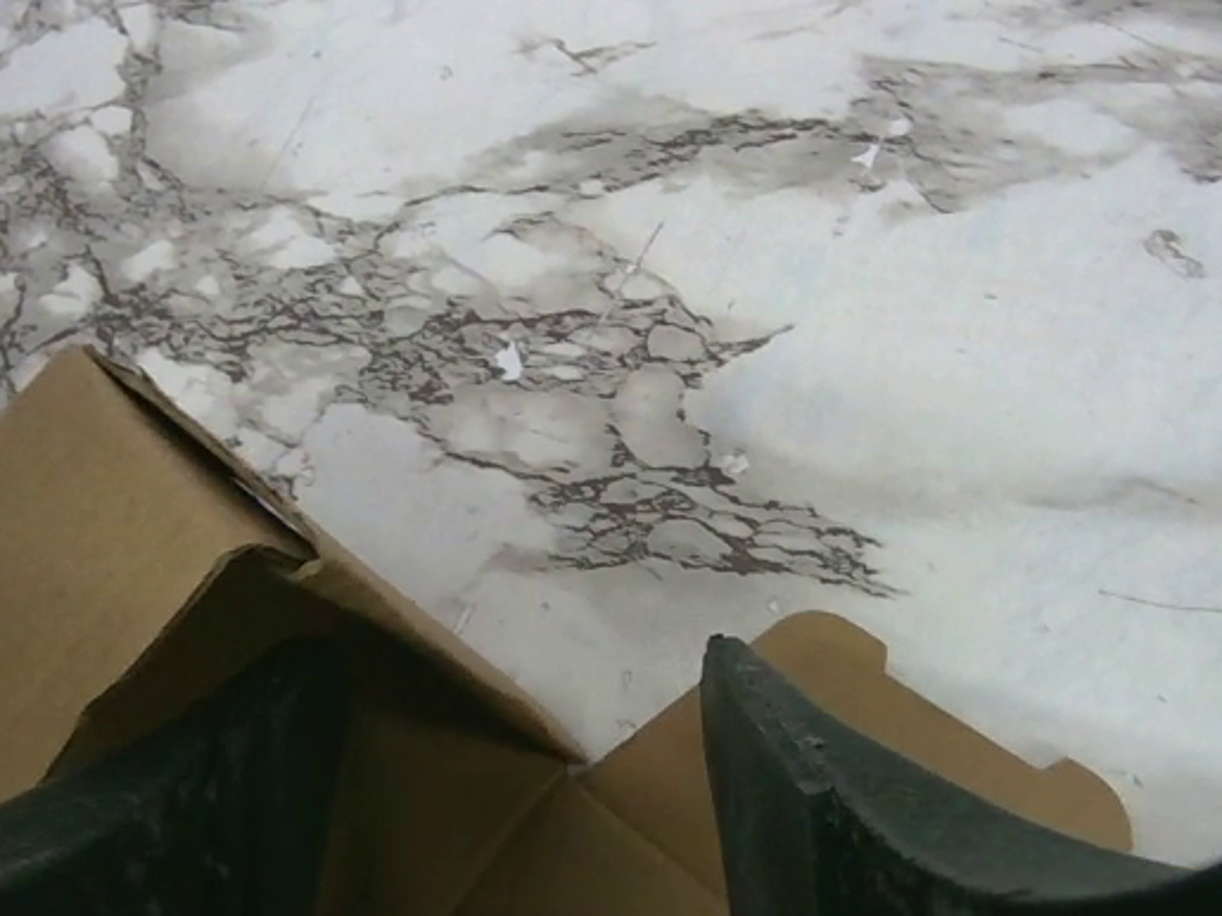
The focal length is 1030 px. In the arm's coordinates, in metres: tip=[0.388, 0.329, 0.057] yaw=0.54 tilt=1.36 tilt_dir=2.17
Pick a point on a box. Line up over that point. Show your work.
Box: at (105, 565)
Going straight down, the gripper lands at: (590, 735)
Gap right in the image: about -0.031 m
Gap up in the image: about -0.003 m
Image right, in the arm's axes = (cos(yaw), sin(yaw)) = (cos(0.54), sin(0.54)) = (0.858, 0.514)
Image up, in the arm's axes = (-sin(yaw), cos(yaw)) = (-0.514, 0.858)
Move = gap right * image right + gap up * image up = -0.031 * (0.858, 0.514) + (-0.003) * (-0.514, 0.858) = (-0.025, -0.019) m
New position = tip + move = (0.388, 0.329) + (-0.025, -0.019) = (0.363, 0.310) m
Length of the move = sqrt((-0.025)^2 + (-0.019)^2) = 0.031 m
Lined up before moving (within 0.02 m)? 0.031 >= 0.02, so no
